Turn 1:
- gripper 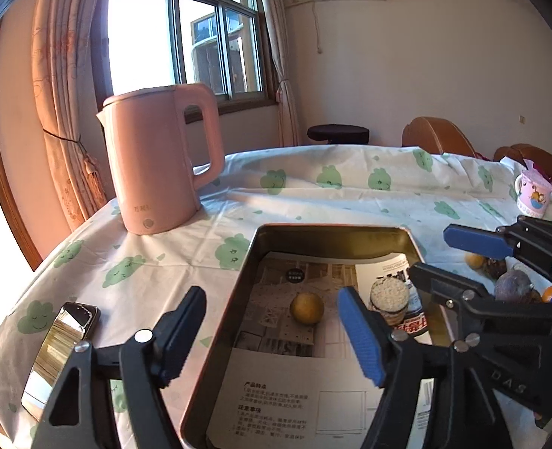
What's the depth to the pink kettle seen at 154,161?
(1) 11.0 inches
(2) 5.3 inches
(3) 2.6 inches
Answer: 1
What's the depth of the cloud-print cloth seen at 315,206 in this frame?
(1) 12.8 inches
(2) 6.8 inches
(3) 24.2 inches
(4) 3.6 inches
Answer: 1
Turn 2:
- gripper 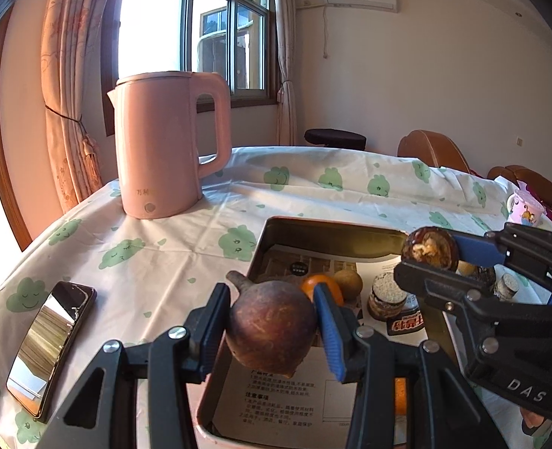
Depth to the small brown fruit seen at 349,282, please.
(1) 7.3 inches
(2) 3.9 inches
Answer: 1
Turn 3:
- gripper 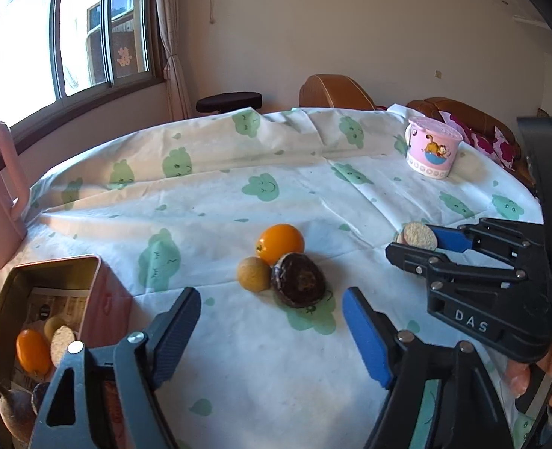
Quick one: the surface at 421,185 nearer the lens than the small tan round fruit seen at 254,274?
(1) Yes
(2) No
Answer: 2
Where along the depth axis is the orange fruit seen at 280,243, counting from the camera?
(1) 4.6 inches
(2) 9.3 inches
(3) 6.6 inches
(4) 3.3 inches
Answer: 3
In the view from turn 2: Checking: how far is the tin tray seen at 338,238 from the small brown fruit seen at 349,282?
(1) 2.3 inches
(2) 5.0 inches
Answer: 1
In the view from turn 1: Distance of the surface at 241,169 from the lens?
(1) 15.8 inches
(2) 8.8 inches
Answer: 1
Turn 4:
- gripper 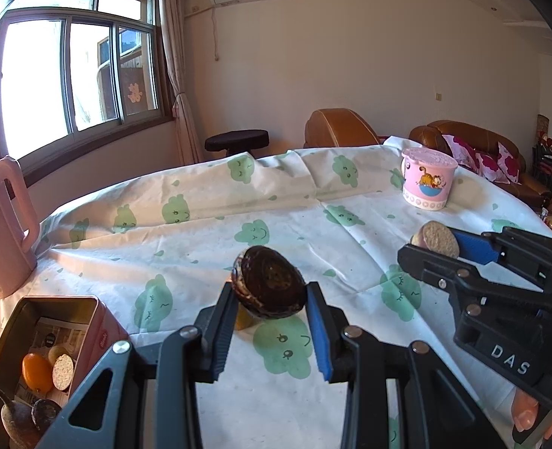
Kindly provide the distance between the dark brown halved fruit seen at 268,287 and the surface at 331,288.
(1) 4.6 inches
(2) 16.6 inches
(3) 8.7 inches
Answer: 1
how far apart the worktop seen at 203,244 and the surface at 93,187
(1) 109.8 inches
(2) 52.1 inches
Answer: 2
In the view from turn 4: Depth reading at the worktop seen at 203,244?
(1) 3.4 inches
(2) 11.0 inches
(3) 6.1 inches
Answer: 2
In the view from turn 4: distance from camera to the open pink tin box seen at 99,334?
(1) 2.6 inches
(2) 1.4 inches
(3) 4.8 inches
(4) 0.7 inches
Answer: 3
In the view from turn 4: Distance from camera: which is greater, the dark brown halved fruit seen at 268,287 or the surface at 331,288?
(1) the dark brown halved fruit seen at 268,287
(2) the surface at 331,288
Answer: 2
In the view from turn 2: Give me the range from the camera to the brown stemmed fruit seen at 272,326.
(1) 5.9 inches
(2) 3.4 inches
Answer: 2
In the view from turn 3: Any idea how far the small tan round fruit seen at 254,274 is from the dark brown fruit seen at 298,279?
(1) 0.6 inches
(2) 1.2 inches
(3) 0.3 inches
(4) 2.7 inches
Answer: 2
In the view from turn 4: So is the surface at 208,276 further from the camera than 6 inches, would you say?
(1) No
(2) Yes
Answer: 2
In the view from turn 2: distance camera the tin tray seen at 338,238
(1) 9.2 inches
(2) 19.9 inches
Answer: 1
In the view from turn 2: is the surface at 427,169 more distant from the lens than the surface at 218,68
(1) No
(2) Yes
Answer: 1
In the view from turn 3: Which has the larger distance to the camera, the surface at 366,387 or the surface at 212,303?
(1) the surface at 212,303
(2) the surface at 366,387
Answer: 1
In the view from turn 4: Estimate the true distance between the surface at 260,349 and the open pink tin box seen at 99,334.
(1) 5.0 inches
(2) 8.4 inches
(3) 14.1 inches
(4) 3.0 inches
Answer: 1
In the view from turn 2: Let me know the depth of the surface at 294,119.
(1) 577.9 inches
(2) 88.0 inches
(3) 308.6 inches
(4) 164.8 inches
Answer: 2
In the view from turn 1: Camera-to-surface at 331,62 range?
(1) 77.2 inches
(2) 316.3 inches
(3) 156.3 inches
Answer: 1
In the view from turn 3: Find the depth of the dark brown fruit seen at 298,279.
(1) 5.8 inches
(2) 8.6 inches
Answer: 1
